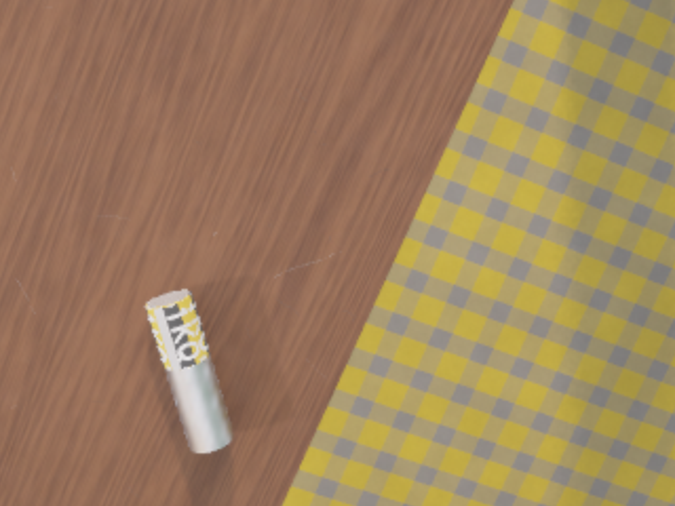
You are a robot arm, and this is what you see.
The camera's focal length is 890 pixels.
From the lens, the battery near x=190, y=372 is about 15 inches away.
The battery near x=190, y=372 and point x=515, y=245 sit about 6 inches from each other.
The picture puts point x=488, y=237 at a depth of 16 inches.
Point x=418, y=287 is at a depth of 16 inches.
Measured point to point, point x=488, y=237 and point x=344, y=258 are 3 inches apart.
Along the camera's viewing axis, point x=129, y=302 is 15 inches out.
In this image, the depth of point x=427, y=454 is roughly 17 inches.
